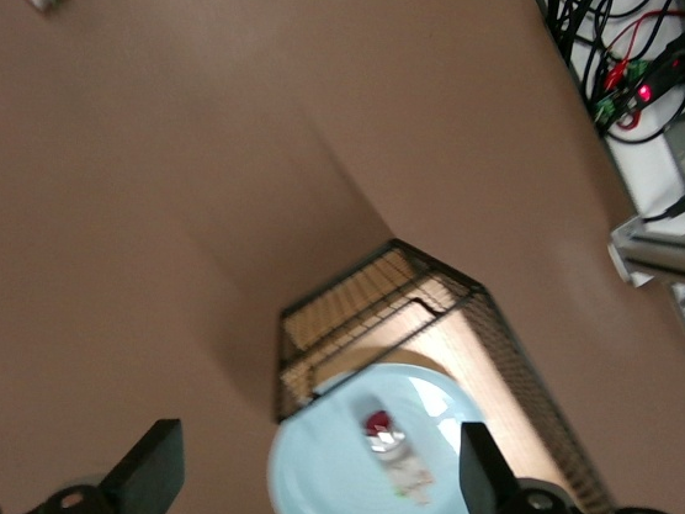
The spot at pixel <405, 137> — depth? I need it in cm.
52.4 centimetres
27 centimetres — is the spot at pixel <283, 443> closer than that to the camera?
no
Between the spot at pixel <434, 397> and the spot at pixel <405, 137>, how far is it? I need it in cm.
27.9 centimetres
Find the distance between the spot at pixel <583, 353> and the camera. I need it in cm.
58.4 centimetres
